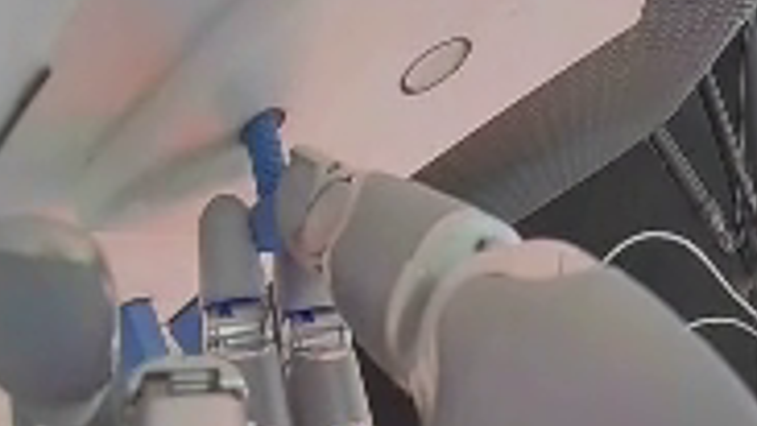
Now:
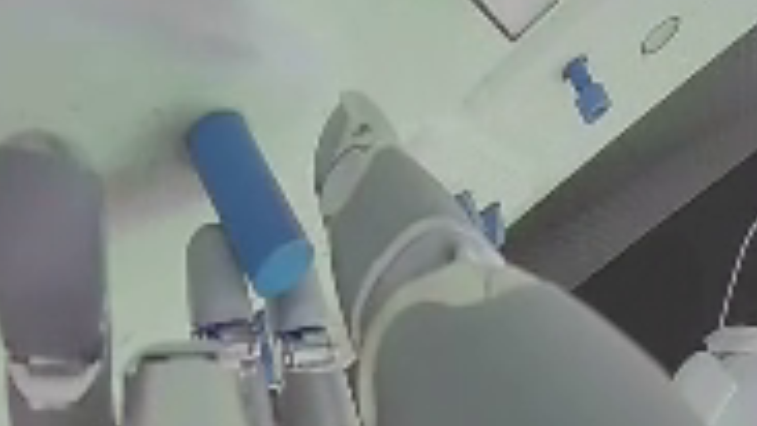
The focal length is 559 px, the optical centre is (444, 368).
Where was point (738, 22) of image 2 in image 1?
[588, 39]
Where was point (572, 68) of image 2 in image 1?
[262, 135]
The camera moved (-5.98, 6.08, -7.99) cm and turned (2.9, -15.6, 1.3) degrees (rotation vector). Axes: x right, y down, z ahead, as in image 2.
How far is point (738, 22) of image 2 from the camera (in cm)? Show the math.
Match in image 1: (588, 39)
Lens distortion: too large to triangulate
Estimated depth ~ 26.8 cm
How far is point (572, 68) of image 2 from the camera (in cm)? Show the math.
Match in image 1: (262, 135)
Lens distortion: too large to triangulate
Estimated depth ~ 20.8 cm
